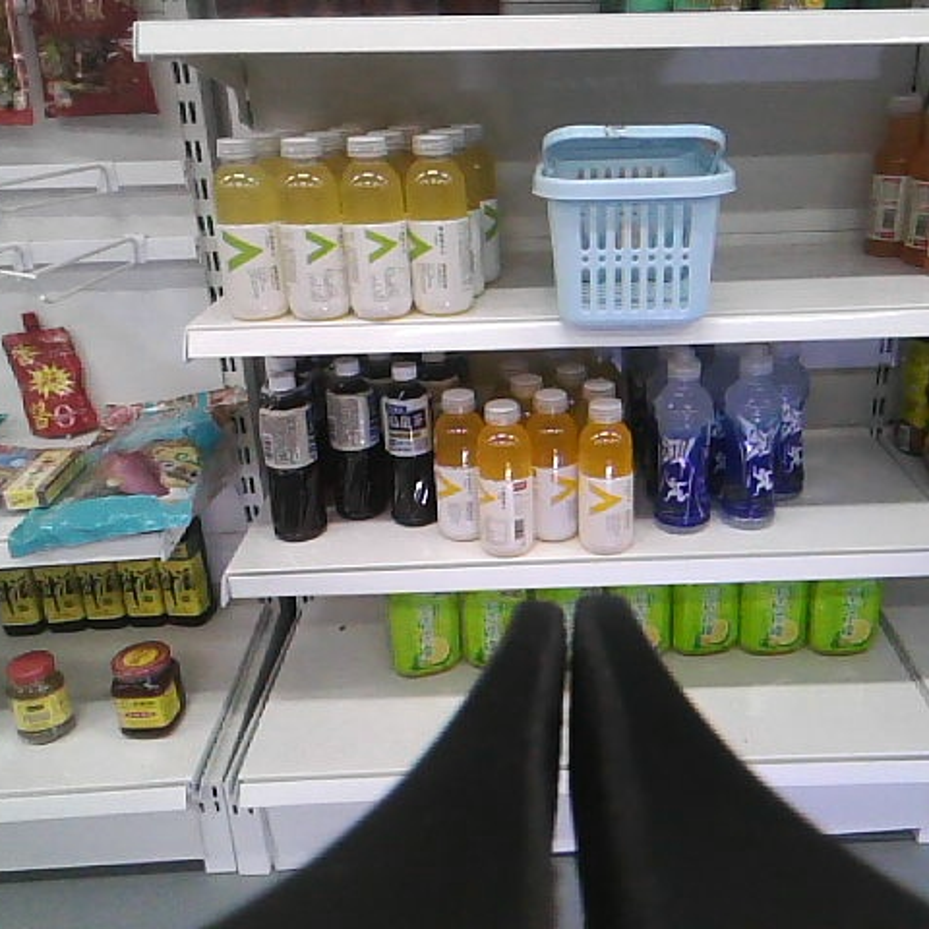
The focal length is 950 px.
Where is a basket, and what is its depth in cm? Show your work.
Position in the image: (631, 192)
Opposite edges: (633, 126), (633, 326)
Size in the image = 326 - 126 = 200 px
Actual size ~ 19.5 cm
Distance from the camera = focal length * actual size / size in the image = 950 * 19.5 / 200 = 92.6 cm
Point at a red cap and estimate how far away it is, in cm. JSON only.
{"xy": [140, 659], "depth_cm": 122.0}
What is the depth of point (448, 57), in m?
1.244
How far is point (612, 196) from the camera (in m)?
0.910
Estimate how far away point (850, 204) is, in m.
1.339
